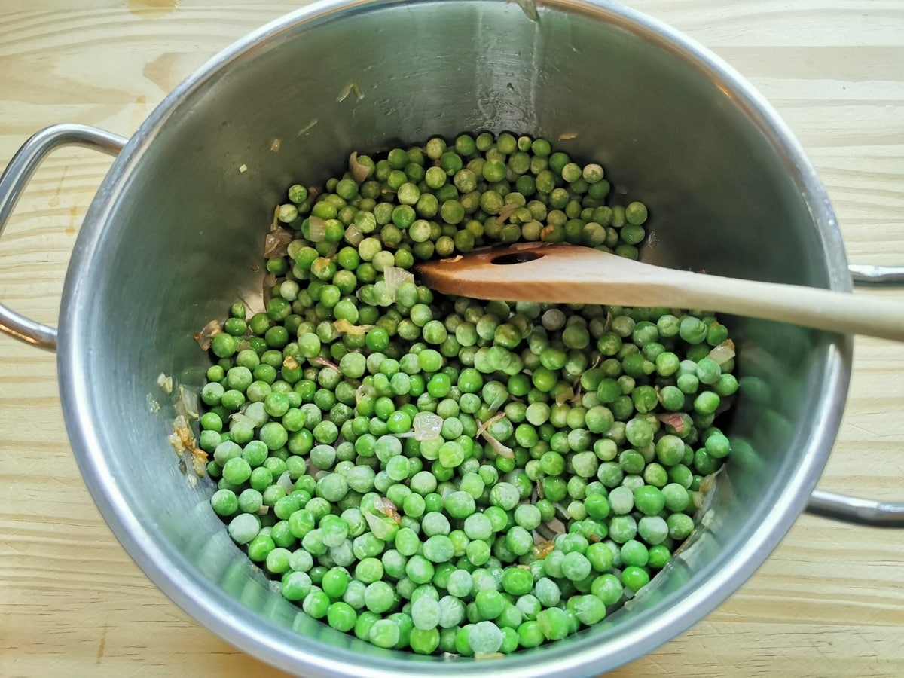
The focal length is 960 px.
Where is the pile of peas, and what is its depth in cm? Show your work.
Location: (459, 411)
Opposite edges: (279, 209), (633, 592)
Size in pixels = √((633 - 279)² + (592 - 209)²) = 522 px
Physical size ≈ 16.5 cm
Distance = focal length × physical size / size in pixels = 960 × 16.5 / 522 = 30.3 cm
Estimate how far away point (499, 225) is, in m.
0.33
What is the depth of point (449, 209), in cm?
32.6
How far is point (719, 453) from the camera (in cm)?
28.6
